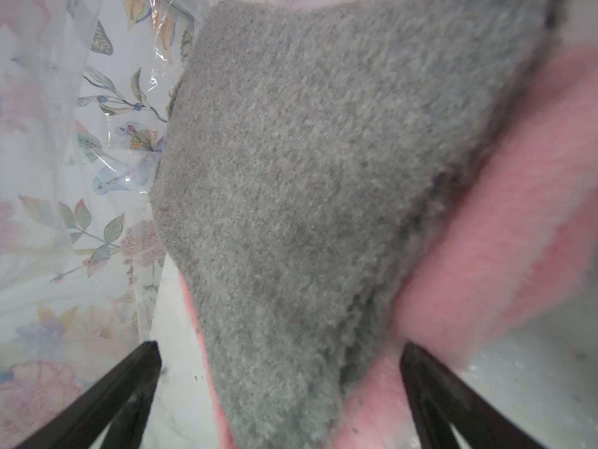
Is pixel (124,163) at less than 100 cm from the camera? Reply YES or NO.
YES

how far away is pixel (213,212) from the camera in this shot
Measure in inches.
About 6.5 in.

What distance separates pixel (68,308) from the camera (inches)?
16.7 in from the camera.

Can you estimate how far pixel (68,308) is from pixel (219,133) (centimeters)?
Roughly 47.9 cm in a straight line.

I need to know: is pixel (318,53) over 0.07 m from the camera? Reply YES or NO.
YES

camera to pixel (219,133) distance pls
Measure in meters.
Roughly 0.178 m from the viewpoint.

